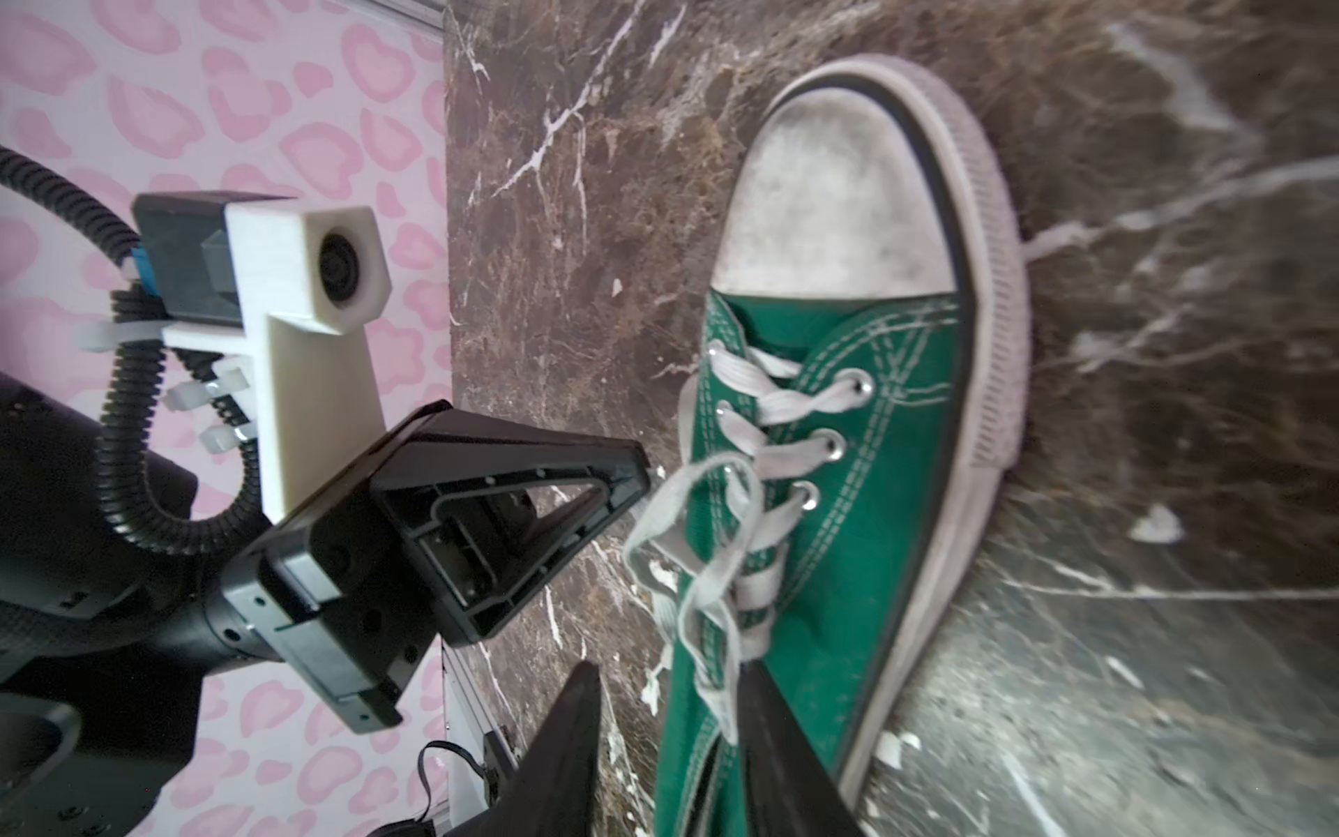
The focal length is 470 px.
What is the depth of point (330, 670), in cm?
13.3
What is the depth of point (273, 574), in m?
0.123
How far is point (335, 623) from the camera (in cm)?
13.0
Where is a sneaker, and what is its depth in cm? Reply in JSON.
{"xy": [858, 388], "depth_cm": 11.8}
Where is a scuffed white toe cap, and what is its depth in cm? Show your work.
Location: (834, 231)
Edge pixels: (734, 192), (931, 196)
Apparent span = √((931 − 734)² + (196 − 192)²) = 197 px
Real span ≈ 5.2 cm
Depth = focal length × real span ÷ apparent span = 470 × 5.2 ÷ 197 = 12.4 cm
